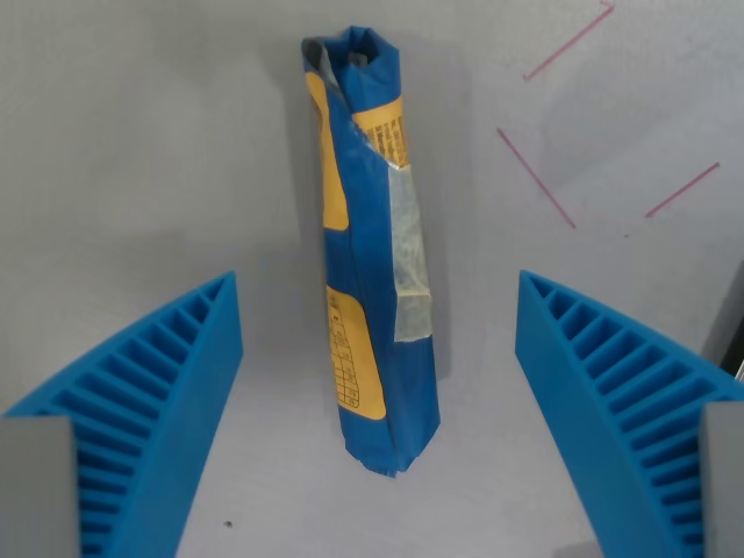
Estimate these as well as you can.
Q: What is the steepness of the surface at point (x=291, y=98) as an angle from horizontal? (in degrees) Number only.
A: 0
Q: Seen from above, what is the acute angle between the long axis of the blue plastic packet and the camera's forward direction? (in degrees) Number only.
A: 5
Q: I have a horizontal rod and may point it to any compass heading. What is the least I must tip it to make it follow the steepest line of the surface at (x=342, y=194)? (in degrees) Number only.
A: 40
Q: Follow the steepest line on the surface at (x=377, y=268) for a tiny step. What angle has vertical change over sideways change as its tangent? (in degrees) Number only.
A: 12
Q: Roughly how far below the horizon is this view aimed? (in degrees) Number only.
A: 67
